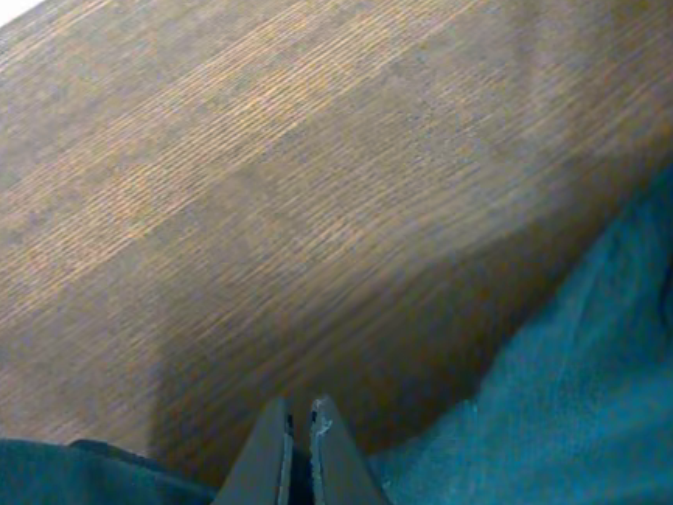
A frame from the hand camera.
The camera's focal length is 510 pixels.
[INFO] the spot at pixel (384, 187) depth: 24.6 cm
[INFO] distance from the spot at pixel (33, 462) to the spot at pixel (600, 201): 27.1 cm
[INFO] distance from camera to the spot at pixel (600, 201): 24.7 cm
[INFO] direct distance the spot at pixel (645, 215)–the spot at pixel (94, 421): 26.1 cm
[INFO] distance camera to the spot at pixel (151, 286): 23.5 cm
